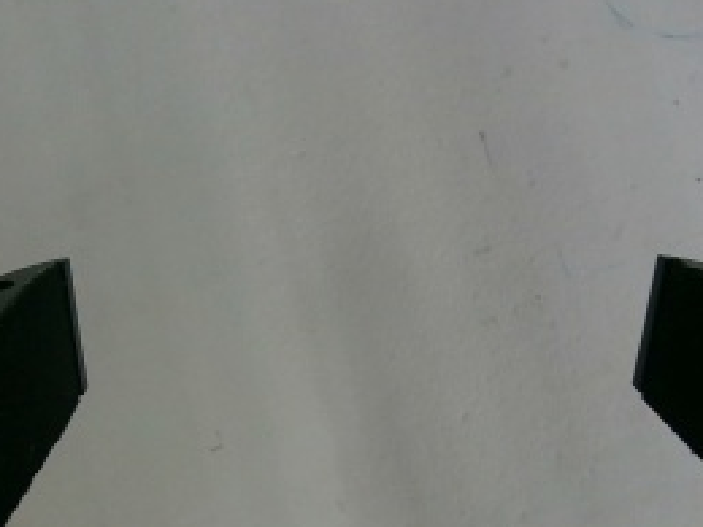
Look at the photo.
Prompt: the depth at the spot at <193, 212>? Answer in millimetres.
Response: roughly 231 millimetres

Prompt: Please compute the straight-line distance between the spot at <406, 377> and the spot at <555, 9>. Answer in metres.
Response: roughly 0.157 metres

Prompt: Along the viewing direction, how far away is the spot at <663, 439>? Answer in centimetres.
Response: roughly 23.9 centimetres

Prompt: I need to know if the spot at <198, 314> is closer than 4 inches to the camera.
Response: nope

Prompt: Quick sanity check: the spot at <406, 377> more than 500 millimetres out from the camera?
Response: nope

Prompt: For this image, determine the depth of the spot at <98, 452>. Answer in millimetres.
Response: roughly 230 millimetres

